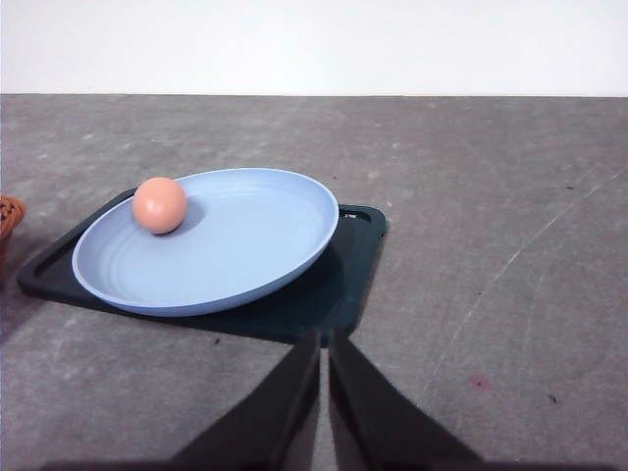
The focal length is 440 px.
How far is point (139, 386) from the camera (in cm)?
25.9
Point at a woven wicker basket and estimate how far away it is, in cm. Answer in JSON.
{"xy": [12, 208], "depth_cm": 32.1}
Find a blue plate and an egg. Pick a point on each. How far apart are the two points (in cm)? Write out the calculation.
Blue plate: at (256, 226), depth ≈ 37.9 cm
Egg: at (160, 203), depth ≈ 36.1 cm
Difference in the image plane ≈ 7.7 cm
Depth difference = 37.9 - 36.1 = 1.8 cm
Straight-line distance = √(difference in the image plane² + depth difference²) = √(7.7² + 1.8²) = 7.9 cm
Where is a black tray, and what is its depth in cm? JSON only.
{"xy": [321, 299], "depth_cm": 30.2}
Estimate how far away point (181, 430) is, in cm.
23.4
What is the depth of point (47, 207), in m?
0.450
